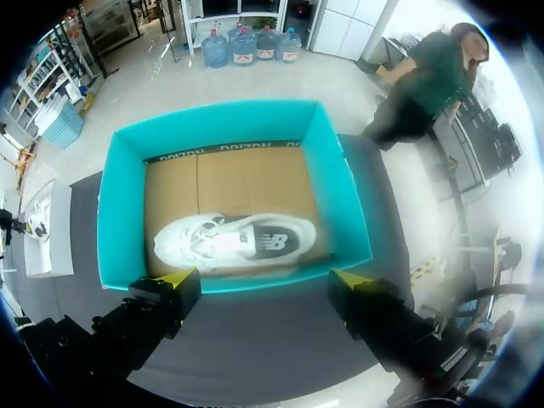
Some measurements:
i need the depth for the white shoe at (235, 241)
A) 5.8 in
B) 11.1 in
B) 11.1 in
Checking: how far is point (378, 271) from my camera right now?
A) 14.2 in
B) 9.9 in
A) 14.2 in
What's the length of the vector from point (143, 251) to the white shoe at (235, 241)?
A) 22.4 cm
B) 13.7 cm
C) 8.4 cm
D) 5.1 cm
A) 22.4 cm
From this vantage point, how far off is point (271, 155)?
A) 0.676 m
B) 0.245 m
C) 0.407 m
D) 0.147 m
C) 0.407 m
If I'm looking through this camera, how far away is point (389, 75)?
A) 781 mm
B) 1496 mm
B) 1496 mm
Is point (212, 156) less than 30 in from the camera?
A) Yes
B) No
A) Yes
